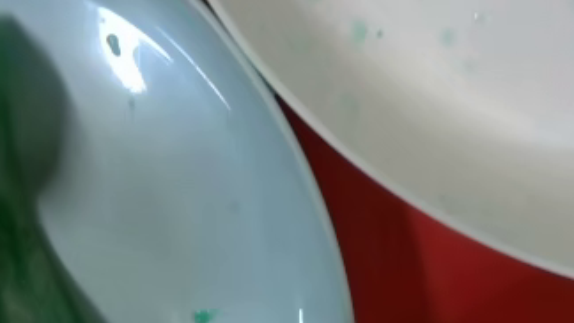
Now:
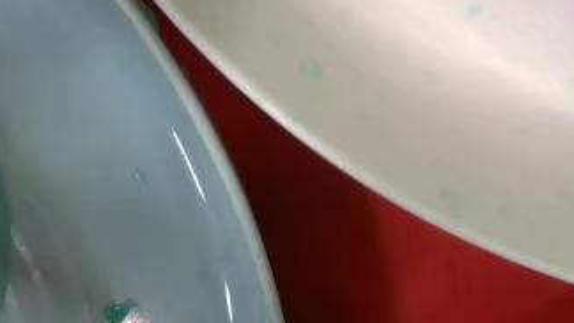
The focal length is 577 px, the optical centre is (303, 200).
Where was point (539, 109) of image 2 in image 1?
[517, 141]
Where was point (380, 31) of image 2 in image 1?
[400, 79]
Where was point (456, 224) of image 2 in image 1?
[453, 219]
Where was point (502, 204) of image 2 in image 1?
[487, 208]
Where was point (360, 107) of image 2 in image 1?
[386, 133]
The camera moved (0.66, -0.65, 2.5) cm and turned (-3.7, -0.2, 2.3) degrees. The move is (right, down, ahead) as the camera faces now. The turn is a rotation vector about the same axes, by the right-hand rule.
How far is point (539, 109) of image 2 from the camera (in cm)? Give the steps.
Same point in image 1: (517, 141)
Lens distortion: small
Without the rotation = (517, 141) rotated by (3.7, 0.2, -2.3) degrees = (518, 94)
Disparity in x = 518 - 539 = -21 px
Pixels from centre = 518 - 303 = 215 px
Depth = (focal length × move right - pixels from centre × move ahead) / disparity = (577 × 0.66 - 215 × 2.5) / (-21) = (380.82 - 537.5) / (-21) = -156.68 / (-21) = 7.5 cm
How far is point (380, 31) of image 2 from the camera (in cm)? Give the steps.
Same point in image 1: (400, 79)
Lens distortion: small
Without the rotation = (400, 79) rotated by (3.7, 0.2, -2.3) degrees = (398, 36)
Disparity in x = 398 - 380 = 18 px
Pixels from centre = 398 - 303 = 95 px
Depth = (focal length × move right - pixels from centre × move ahead) / disparity = (577 × 0.66 - 95 × 2.5) / 18 = (380.82 - 237.5) / 18 = 143.32 / 18 = 8.0 cm
